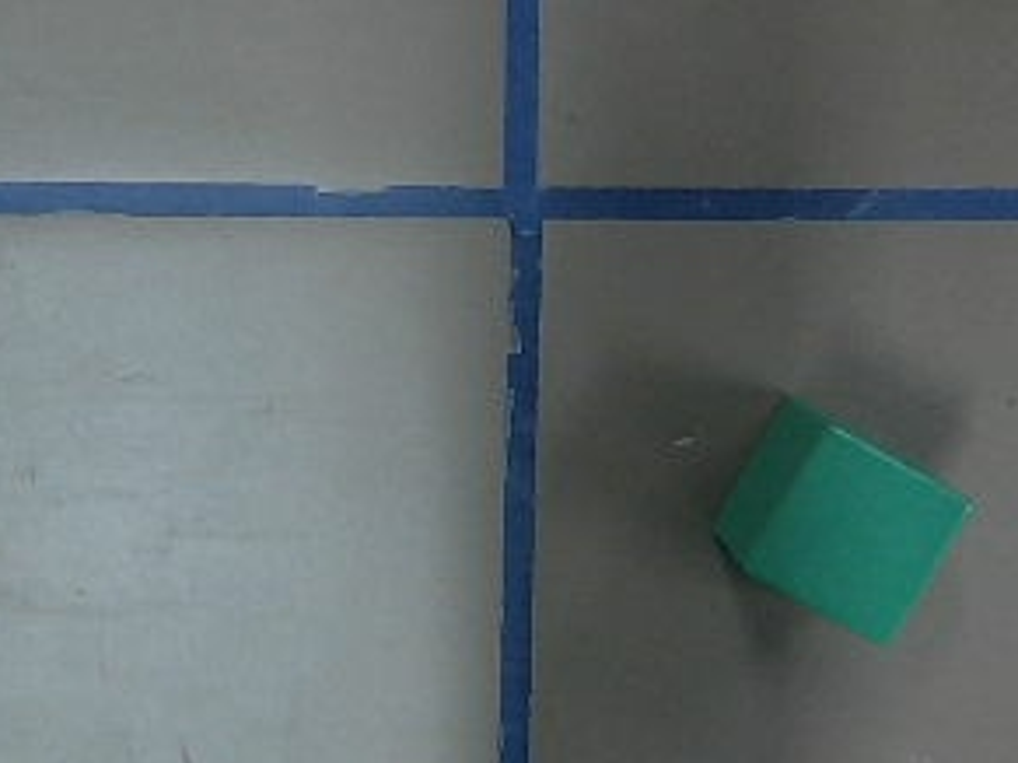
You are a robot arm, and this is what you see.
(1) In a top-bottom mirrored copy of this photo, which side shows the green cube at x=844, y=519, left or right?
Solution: Right.
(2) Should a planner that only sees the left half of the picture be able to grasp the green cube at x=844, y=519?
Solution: No.
